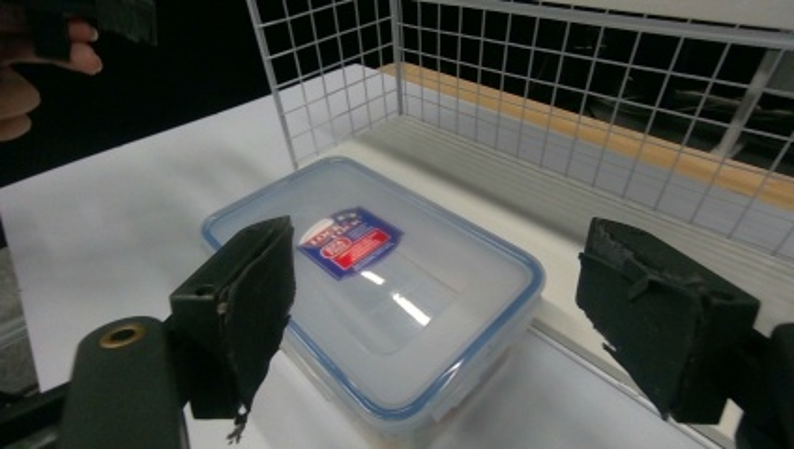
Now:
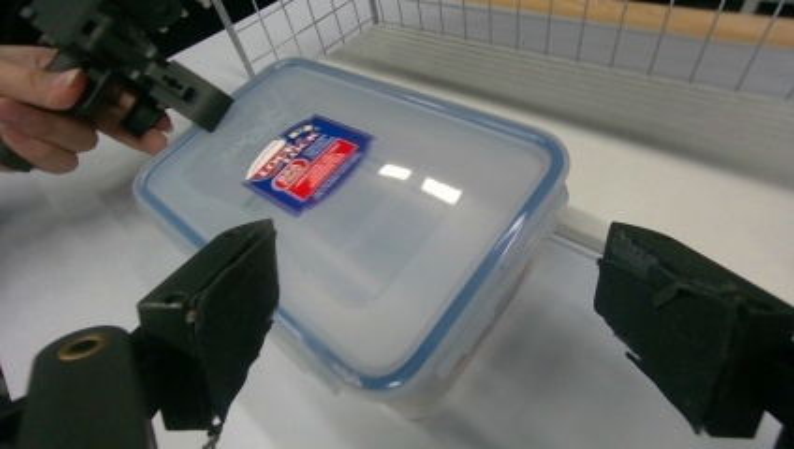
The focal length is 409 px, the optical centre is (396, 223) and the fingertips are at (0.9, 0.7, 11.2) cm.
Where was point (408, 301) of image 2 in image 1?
[416, 361]
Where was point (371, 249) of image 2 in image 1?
[395, 316]
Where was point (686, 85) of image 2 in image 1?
[651, 212]
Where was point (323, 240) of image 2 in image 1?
[358, 302]
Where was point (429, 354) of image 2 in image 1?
[429, 399]
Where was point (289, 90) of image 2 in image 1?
[338, 182]
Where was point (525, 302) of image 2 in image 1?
[502, 379]
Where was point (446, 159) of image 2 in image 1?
[457, 261]
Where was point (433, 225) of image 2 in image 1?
[444, 305]
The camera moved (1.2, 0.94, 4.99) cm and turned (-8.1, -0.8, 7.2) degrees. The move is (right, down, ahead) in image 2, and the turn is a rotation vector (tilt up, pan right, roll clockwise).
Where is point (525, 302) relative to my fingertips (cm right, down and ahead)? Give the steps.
In image 1: (502, 379)
Lens distortion: small
With the camera's turn undone = (502, 379) rotated by (8.1, 0.8, -7.2) degrees = (518, 302)
Parallax in x = 518 − 525 = -7 px, too small to triangulate
Depth ≈ 20.2 cm
Right of the camera = (x − centre x) × depth ÷ focal length = (525 − 396) × 20.2 ÷ 409 = 6.4 cm
Down from the camera = (y − centre y) × depth ÷ focal length = (302 − 223) × 20.2 ÷ 409 = 3.9 cm
From the fingertips = (right, down, depth) − fingertips = (6.4, 3.9, 20.2) − (0.9, 0.7, 11.2) = (5.5, 3.2, 9.0) cm
Would the fingertips close on that exact spot? no
